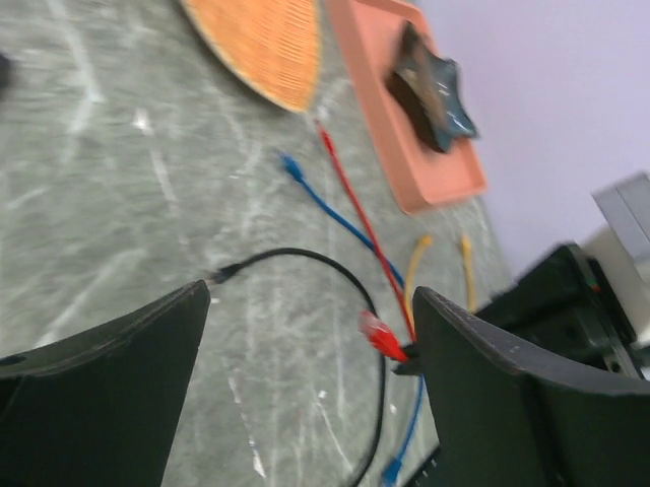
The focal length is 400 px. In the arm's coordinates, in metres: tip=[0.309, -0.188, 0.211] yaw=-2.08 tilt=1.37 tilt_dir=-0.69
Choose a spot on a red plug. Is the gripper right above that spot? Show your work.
Red plug: at (380, 335)
Going straight down, the gripper lands at: (137, 351)
Error right in the image ≈ 0.085 m
Error up in the image ≈ 0.002 m
Image right, in the arm's axes = (cos(yaw), sin(yaw)) = (cos(-2.08), sin(-2.08)) = (-0.487, -0.873)
Image up, in the arm's axes = (-sin(yaw), cos(yaw)) = (0.873, -0.487)
Move = error right · image right + error up · image up = 0.085 · (-0.487, -0.873) + 0.002 · (0.873, -0.487) = (-0.040, -0.075) m
New position = tip + move = (0.309, -0.188) + (-0.040, -0.075) = (0.269, -0.263) m
Length of the move = √((-0.040)² + (-0.075)²) = 0.085 m
Lined up (within 0.02 m)? 0.085 ≥ 0.02, so no
